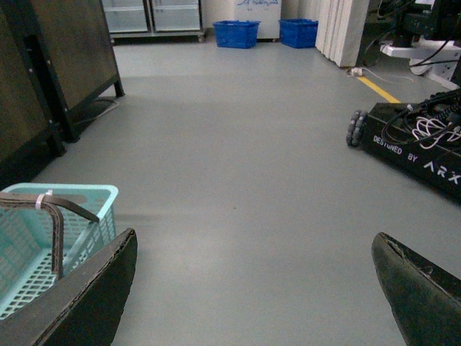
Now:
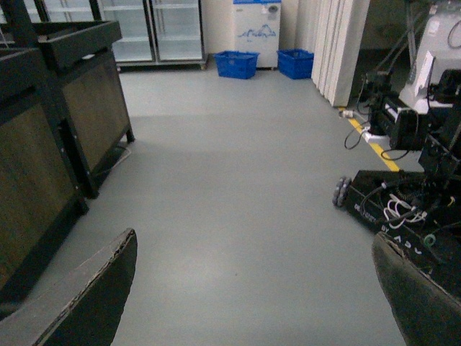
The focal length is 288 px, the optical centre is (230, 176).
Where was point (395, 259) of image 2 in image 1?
on the gripper
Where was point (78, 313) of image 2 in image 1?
on the gripper
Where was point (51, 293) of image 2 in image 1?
on the gripper
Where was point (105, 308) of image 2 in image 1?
on the gripper
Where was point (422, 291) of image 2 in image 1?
on the gripper
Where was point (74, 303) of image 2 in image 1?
on the gripper
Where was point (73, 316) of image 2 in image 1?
on the gripper
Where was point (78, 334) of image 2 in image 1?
on the gripper
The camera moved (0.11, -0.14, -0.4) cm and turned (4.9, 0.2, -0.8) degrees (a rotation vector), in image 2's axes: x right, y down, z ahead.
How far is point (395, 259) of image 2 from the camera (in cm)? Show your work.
Same point in image 1: it moves with the camera, so can't triangulate
Depth by eye ≈ 8.7 cm
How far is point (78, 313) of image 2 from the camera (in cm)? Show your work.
Same point in image 1: it moves with the camera, so can't triangulate
Depth by eye ≈ 6.8 cm
